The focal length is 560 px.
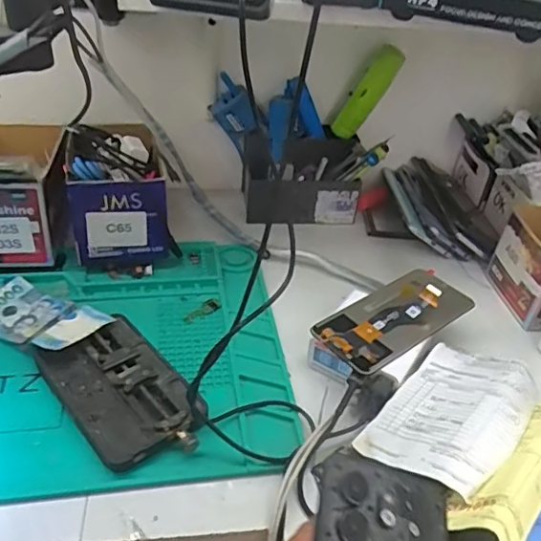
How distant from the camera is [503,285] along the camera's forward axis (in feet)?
2.068

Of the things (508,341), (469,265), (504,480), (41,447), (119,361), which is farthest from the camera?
(469,265)

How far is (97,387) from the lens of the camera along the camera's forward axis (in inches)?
18.40

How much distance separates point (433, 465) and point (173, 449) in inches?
7.64

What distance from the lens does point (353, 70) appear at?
67.5cm

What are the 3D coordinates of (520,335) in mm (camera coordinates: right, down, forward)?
(260, 67, 586)

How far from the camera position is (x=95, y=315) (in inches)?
20.27

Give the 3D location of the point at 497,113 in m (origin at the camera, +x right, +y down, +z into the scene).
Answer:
(0.301, -0.209, 0.747)

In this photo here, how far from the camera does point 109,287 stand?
579 millimetres

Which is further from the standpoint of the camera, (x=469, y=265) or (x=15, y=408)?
(x=469, y=265)

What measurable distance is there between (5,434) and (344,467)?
0.283m

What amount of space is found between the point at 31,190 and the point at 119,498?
301mm

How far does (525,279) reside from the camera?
590 millimetres

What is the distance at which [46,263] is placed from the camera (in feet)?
1.920

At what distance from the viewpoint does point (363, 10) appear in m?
0.456

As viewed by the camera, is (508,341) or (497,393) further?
(508,341)

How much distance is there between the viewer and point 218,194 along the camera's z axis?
784 mm

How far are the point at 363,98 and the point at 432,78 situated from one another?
0.091 meters

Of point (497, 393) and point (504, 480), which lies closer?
point (504, 480)

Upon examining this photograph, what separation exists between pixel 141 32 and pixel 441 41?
13.40 inches

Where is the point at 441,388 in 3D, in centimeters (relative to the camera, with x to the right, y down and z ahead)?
(14.2, 9.8, 47.0)

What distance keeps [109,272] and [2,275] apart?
0.343ft

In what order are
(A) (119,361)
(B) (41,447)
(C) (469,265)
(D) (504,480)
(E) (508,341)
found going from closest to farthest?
1. (D) (504,480)
2. (B) (41,447)
3. (A) (119,361)
4. (E) (508,341)
5. (C) (469,265)
